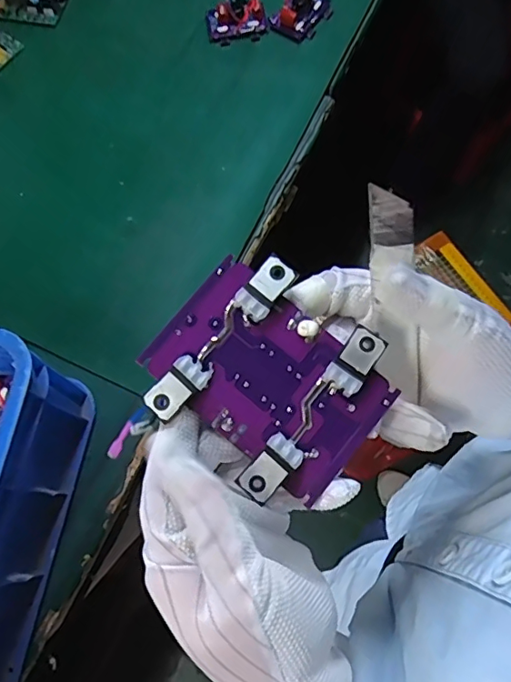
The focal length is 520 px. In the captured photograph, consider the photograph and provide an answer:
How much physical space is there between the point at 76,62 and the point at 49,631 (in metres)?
0.871

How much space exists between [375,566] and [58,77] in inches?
35.50

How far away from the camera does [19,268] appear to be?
77.8 cm

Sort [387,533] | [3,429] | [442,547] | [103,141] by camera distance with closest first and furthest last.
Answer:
[442,547] → [387,533] → [3,429] → [103,141]

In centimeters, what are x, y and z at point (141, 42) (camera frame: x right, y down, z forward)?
(-19.5, -51.1, 88.9)

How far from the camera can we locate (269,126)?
82.0 cm

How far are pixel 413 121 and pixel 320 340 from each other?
149.4 centimetres

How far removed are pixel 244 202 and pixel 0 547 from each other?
0.542 meters

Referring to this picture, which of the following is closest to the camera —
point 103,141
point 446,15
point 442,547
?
point 442,547

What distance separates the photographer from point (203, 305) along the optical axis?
0.233 m

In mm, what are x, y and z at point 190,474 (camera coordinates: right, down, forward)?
(-25, 51, 201)

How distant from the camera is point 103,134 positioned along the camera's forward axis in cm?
84.3

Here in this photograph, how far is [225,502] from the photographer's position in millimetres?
197

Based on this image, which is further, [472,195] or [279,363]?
[472,195]

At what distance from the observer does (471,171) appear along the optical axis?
156.6 cm

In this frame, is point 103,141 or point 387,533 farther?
point 103,141

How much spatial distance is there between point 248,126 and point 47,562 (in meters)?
0.677

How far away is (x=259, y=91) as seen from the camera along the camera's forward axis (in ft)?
2.746

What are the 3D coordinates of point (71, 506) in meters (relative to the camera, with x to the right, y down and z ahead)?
(-0.230, 0.206, 0.650)

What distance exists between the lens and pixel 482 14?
109.4 cm

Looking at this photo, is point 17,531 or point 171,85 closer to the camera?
point 17,531

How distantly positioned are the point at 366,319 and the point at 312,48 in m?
0.761

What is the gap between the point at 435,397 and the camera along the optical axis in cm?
24.9
